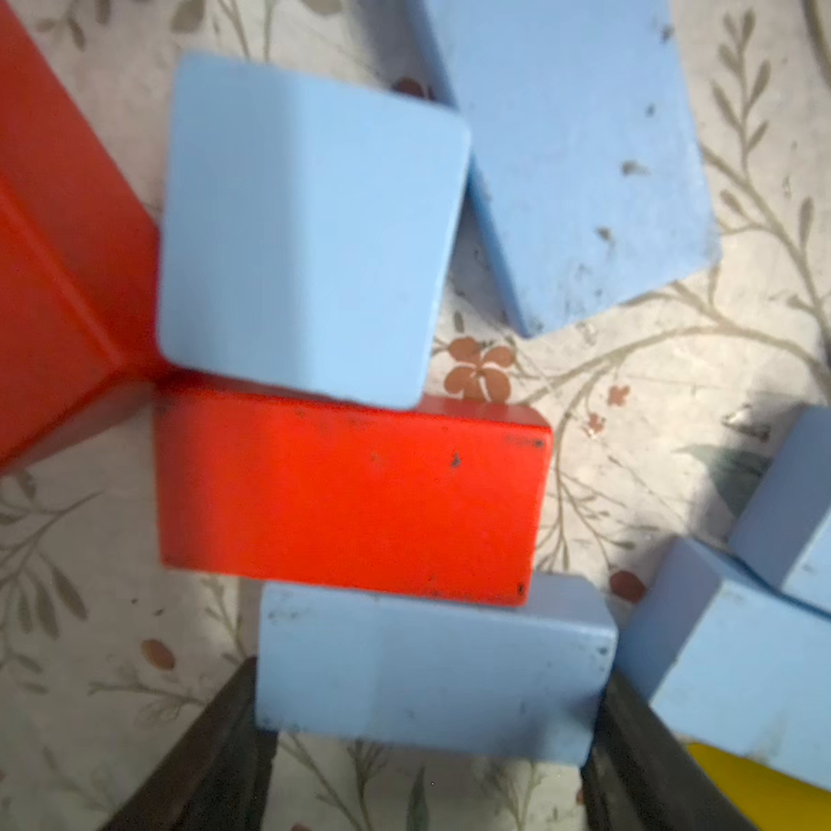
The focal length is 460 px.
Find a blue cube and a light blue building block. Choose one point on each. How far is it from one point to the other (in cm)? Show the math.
Blue cube: at (381, 667), depth ~ 7.6 cm
Light blue building block: at (561, 76), depth ~ 6.0 cm
Difference across the image ~ 8.3 cm
Depth difference = 7.6 - 6.0 = 1.6 cm
Total distance = sqrt(difference across the image**2 + depth difference**2) = sqrt(8.3**2 + 1.6**2) = 8.5 cm
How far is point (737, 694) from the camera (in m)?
0.082
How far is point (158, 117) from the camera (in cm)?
7.2
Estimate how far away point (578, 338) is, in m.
0.078
